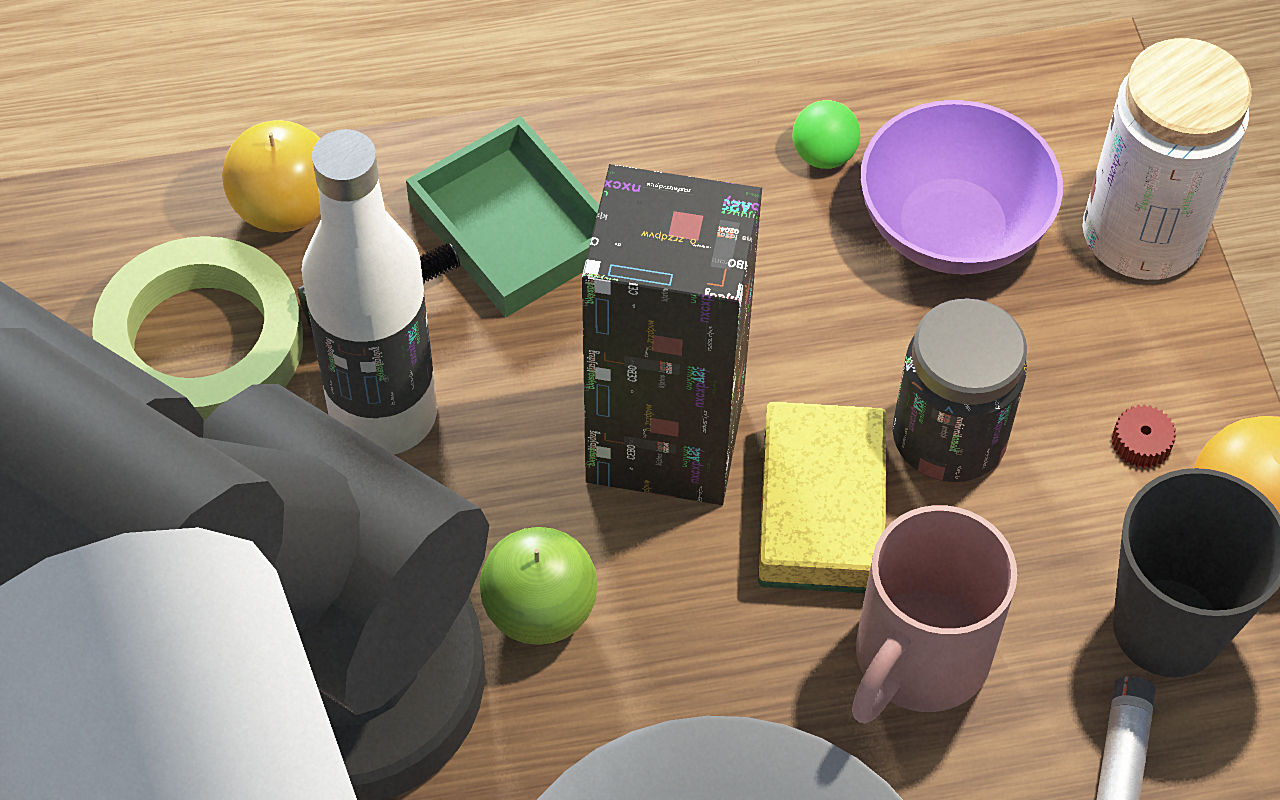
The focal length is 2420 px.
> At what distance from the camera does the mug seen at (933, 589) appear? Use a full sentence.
The mug seen at (933, 589) lies at roughly 4.2 feet from the camera.
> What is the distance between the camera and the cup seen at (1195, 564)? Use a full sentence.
Seen from the camera, the cup seen at (1195, 564) lies at a depth of 4.2 feet.
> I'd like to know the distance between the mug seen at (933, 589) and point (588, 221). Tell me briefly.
Straight-line distance, the mug seen at (933, 589) to point (588, 221): 1.0 feet.
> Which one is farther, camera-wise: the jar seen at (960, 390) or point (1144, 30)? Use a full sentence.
Seen from the camera, of the jar seen at (960, 390) and point (1144, 30) the further one is point (1144, 30).
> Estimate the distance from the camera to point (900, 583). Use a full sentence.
From where the picture was taken, point (900, 583) is about 4.2 feet away.
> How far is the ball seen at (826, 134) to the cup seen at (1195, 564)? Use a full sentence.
The ball seen at (826, 134) and the cup seen at (1195, 564) sit about 1.1 feet from each other.
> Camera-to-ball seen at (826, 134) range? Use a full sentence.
The camera depth at the ball seen at (826, 134) is 4.6 feet.
